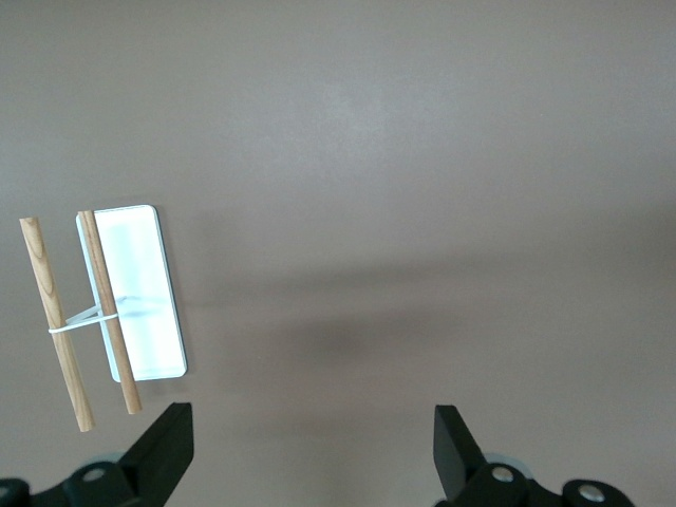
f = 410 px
depth from camera for the rack at (x=111, y=307)
I need it in inches. Answer: 17.9 in.
Let me know the depth of the surface at (x=195, y=278). I need it in inches. Answer: 21.6 in.
Give me the range from the camera to the surface at (x=642, y=204). I need it in inches. Answer: 20.1 in.
Compute the depth of the surface at (x=658, y=24) in camera coordinates. I need it in inches. Answer: 18.7 in.
Report the depth value at the surface at (x=295, y=288). I need it in inches. Answer: 21.5 in.
Is the surface at (x=101, y=210) nearer than 40 in to the camera or not? Answer: Yes.
